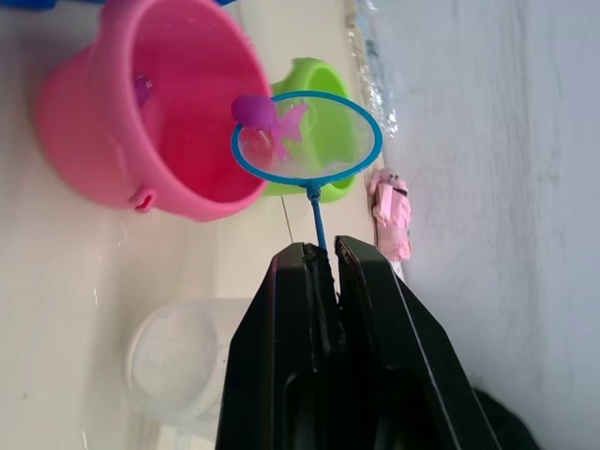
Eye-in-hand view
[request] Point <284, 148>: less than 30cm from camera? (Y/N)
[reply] Y
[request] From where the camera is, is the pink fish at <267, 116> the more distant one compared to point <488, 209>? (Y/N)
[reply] N
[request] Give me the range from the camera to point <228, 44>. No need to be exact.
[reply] Depth: 19cm.
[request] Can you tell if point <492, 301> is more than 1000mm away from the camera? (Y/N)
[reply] N
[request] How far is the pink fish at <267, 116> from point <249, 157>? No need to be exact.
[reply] It's about 3cm.
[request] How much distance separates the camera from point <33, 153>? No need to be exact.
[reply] Roughly 19cm.
